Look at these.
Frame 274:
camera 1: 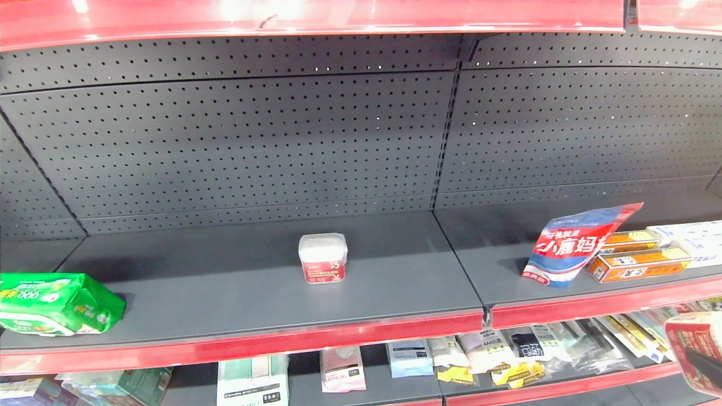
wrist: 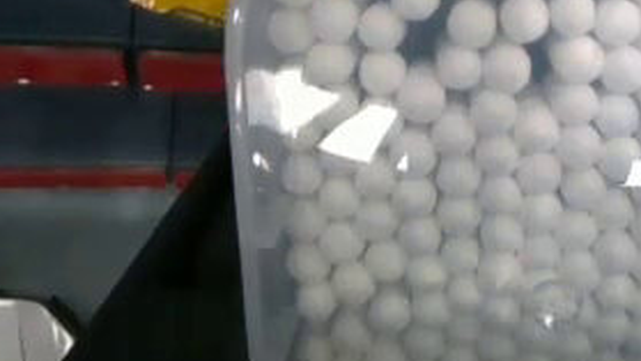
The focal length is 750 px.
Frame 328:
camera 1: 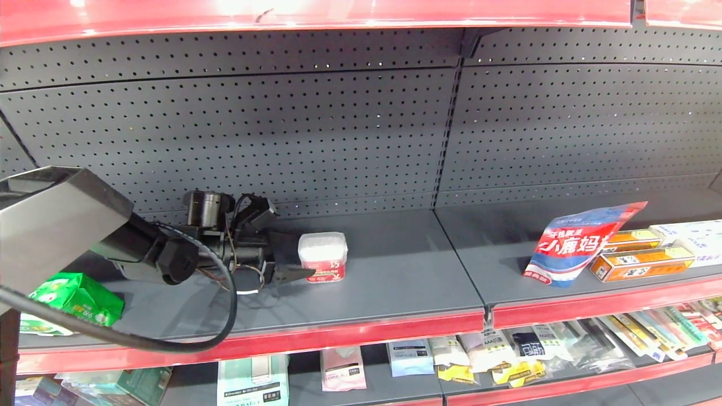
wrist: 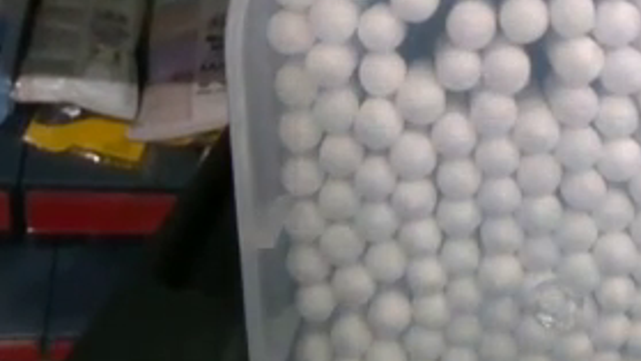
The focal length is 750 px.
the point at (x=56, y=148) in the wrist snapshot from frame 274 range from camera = 110.2 centimetres
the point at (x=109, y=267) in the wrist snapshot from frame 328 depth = 110.5 centimetres
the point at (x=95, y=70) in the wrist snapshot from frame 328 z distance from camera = 72.2 centimetres
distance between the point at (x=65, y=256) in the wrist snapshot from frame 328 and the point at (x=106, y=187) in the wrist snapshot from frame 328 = 39.9 centimetres
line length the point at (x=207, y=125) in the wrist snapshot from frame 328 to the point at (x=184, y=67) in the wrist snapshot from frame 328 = 6.0 centimetres
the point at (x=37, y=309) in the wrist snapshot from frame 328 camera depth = 108.1 centimetres
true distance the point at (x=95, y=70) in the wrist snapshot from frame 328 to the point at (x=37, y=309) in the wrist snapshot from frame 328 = 47.1 centimetres
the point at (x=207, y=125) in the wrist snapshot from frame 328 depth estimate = 71.3 centimetres
